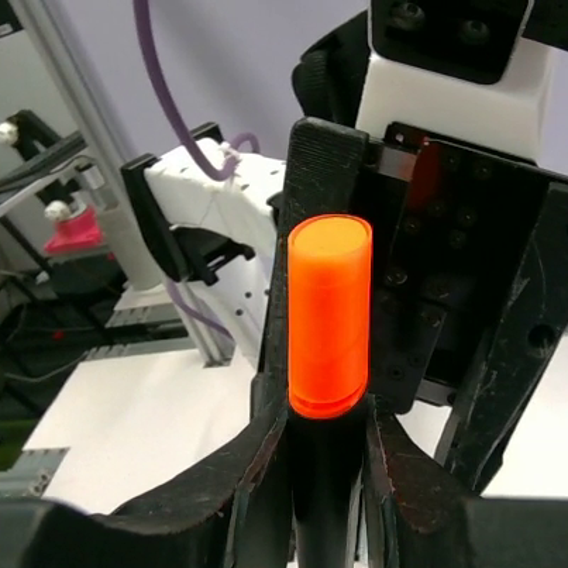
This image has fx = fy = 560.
[request] what is distance of the orange cap to the camera
A: 17.3 cm
B: 9.9 cm
[reply] B: 9.9 cm
[request] Sanity check: how long is the orange cap really?
A: 1.4 cm
B: 4.1 cm
C: 6.9 cm
D: 2.4 cm
[reply] B: 4.1 cm
[request] I'm about to grab the orange cap. How wide is it?
[reply] 1.6 cm
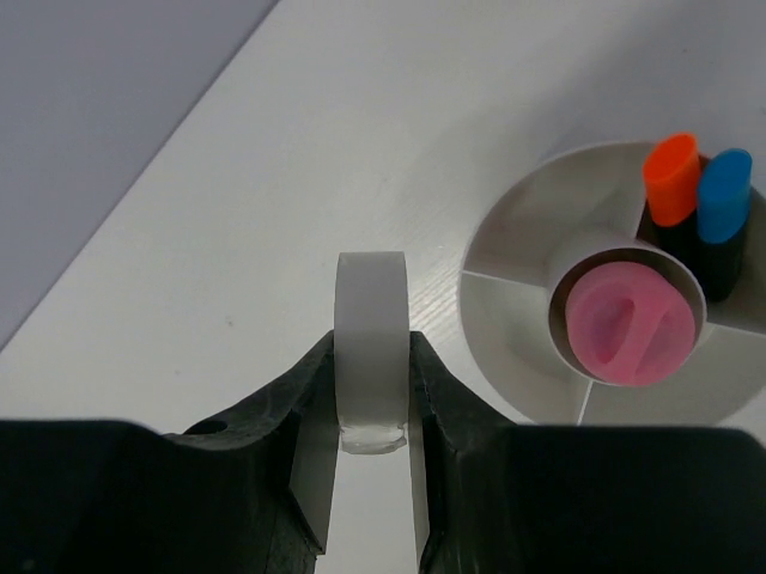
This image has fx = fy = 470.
[request] what is distance of the orange cap at (672, 166) to the camera
A: 2.5 cm
B: 9.7 cm
C: 5.0 cm
D: 19.1 cm
[reply] D: 19.1 cm
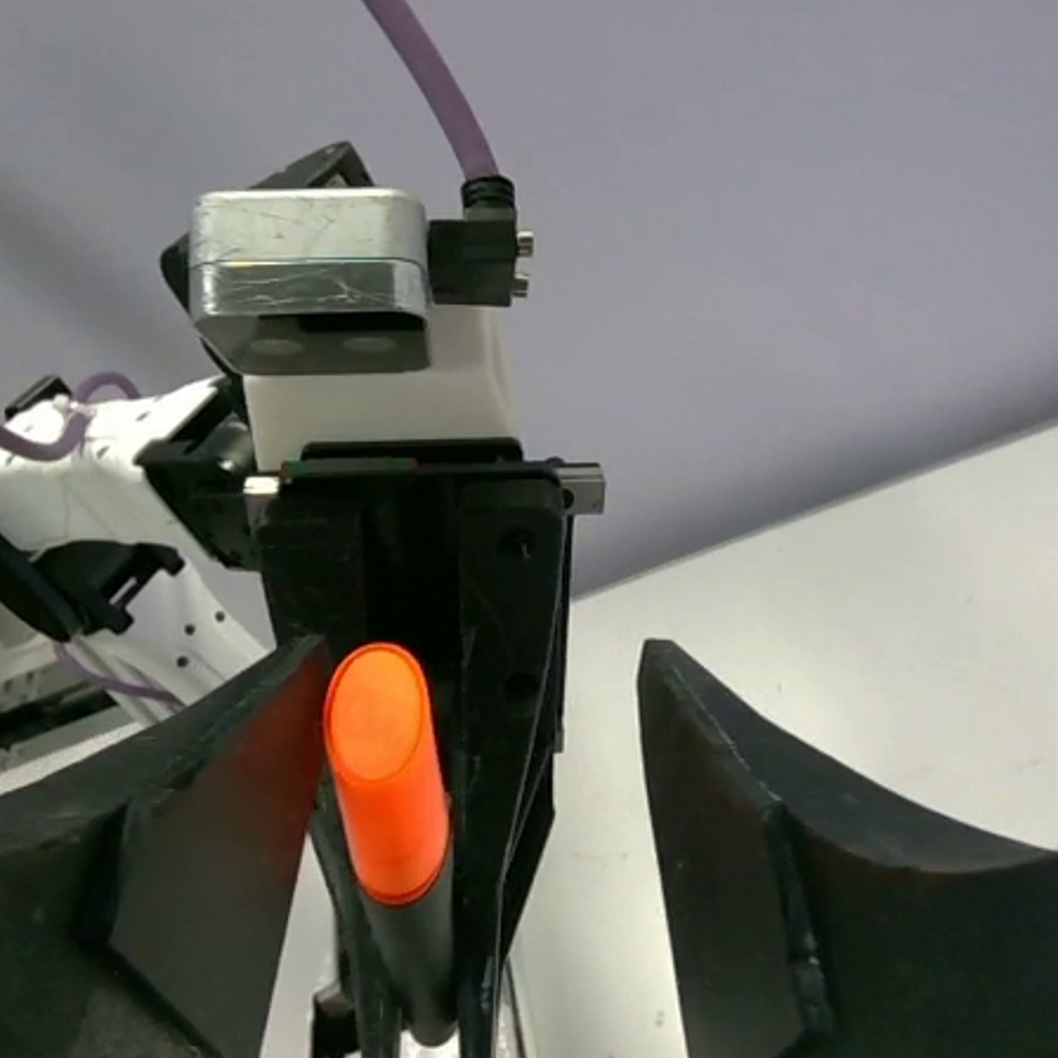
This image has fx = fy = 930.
[request] what is distance of the orange cap to the camera
A: 8.3 cm
B: 22.0 cm
C: 13.5 cm
[reply] C: 13.5 cm
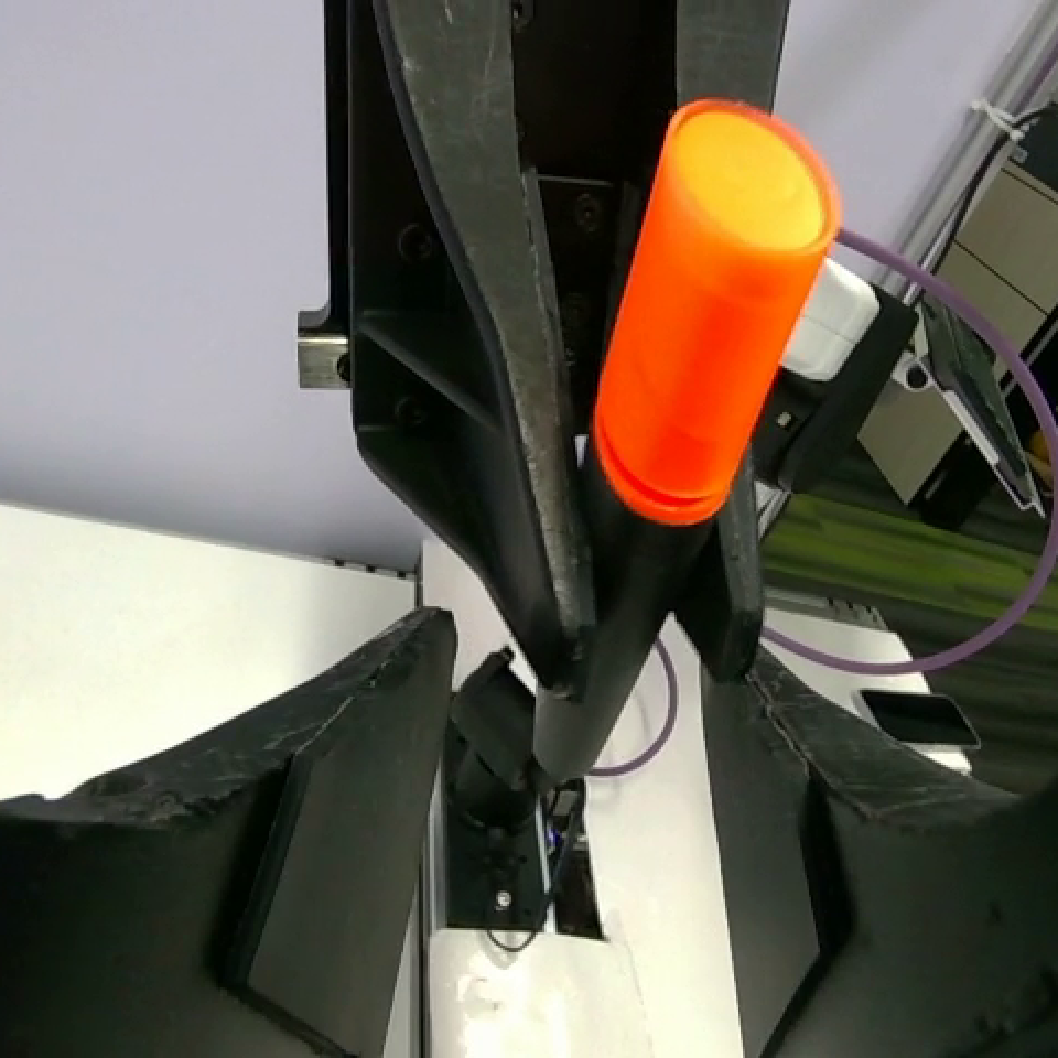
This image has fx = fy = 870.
[request] what is distance of the orange cap to the camera
A: 7.6 cm
B: 3.9 cm
[reply] A: 7.6 cm
